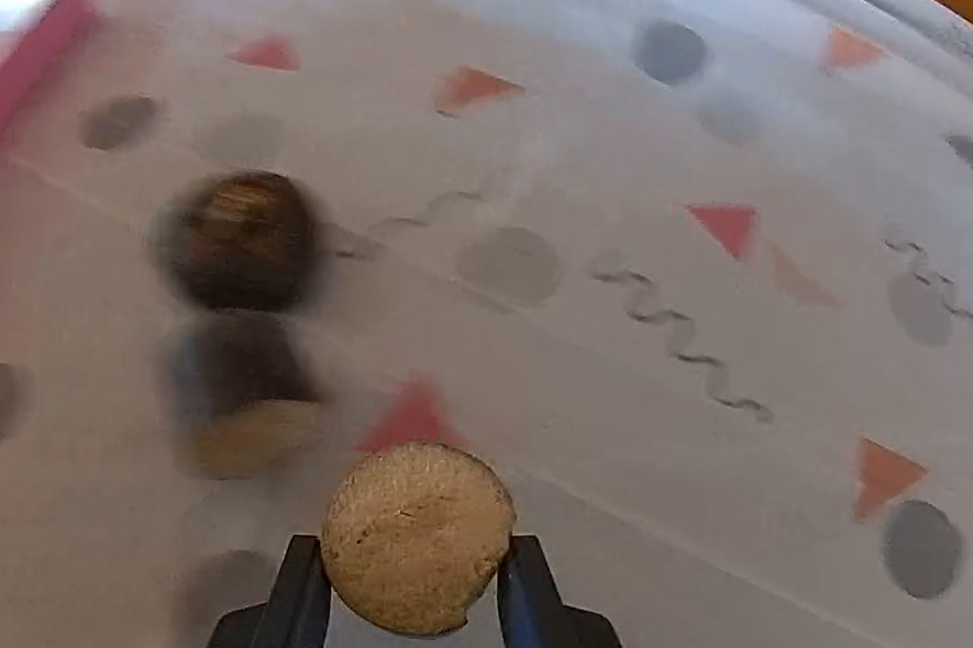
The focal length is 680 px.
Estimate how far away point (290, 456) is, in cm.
17.1
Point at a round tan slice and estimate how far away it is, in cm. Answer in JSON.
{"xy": [417, 527], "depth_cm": 11.1}
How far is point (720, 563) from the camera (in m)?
0.154
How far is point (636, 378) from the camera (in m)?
0.180
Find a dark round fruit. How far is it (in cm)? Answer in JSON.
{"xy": [240, 245], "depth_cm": 17.5}
